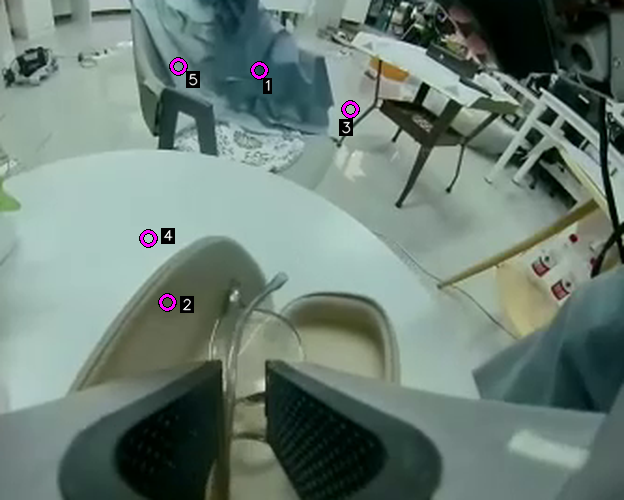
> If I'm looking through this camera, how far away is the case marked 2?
115 millimetres.
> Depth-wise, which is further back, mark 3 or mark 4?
Mark 3, I'd say.
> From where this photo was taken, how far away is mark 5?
It's about 548 millimetres away.
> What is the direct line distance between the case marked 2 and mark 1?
The distance is about 730 millimetres.
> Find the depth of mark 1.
Roughly 647 millimetres from the viewpoint.
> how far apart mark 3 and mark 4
About 2206 millimetres apart.
